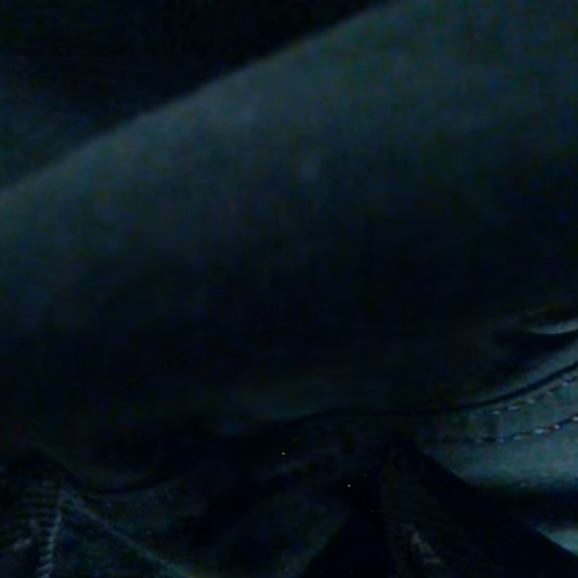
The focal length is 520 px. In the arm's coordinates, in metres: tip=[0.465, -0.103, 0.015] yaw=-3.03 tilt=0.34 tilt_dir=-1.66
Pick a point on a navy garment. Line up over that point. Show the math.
Navy garment: at (166, 246)
Where the gripper would land: (210, 421)
Error right in the picture ≈ -0.009 m
Error up in the picture ≈ 0.041 m
Picture right, in the arm's axes = (cos(yaw), sin(yaw)) = (cos(-3.03), sin(-3.03)) = (-0.994, -0.111)
Picture up, in the arm's axes = (-sin(yaw), cos(yaw)) = (0.111, -0.994)
Move = error right × picture right + error up × picture up = -0.009 × (-0.994, -0.111) + 0.041 × (0.111, -0.994) = (0.013, -0.040) m
Goal = tip + move = (0.465, -0.103) + (0.013, -0.040) = (0.478, -0.143) m
Length of the move = √(0.013² + (-0.040)²) = 0.042 m
Lined up already (within 0.02 m)? 0.042 ≥ 0.02, so no
